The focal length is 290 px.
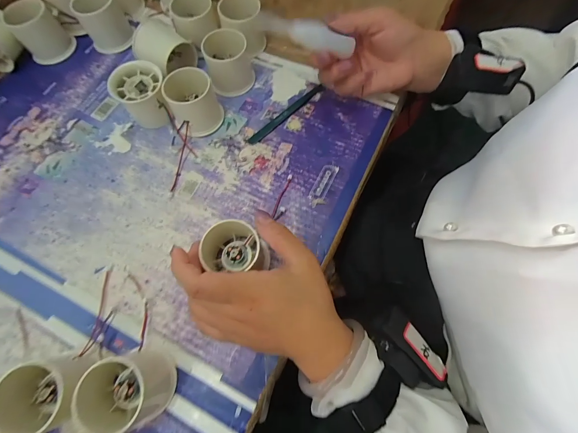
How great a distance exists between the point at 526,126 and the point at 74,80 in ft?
1.588

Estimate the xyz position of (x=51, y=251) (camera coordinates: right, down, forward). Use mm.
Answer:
(-242, 35, 296)

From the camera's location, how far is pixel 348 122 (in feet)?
1.119

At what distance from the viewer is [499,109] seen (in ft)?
1.065

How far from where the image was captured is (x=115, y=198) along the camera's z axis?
31.7cm

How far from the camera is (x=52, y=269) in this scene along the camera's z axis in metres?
0.290

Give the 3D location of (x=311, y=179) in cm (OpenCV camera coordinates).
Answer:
(2.5, -4.0, 31.7)

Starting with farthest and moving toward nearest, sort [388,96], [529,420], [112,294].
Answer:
[388,96] → [112,294] → [529,420]

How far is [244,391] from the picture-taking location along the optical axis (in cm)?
24.9

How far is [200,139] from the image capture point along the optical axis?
0.339m

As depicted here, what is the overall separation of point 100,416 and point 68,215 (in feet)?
0.647

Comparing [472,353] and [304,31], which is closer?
[472,353]

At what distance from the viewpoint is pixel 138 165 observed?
1.083 feet

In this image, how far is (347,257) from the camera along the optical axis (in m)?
0.352

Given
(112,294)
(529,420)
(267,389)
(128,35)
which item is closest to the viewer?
(529,420)

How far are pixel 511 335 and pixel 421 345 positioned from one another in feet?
0.242

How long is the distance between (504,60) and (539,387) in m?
0.279

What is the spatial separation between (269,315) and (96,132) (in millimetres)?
303

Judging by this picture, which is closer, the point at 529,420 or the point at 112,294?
the point at 529,420

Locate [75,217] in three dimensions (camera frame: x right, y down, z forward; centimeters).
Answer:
(-22.6, 0.1, 30.8)

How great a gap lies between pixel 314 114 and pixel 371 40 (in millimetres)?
94

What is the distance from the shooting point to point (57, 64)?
38.0 cm

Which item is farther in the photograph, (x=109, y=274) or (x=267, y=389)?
(x=109, y=274)
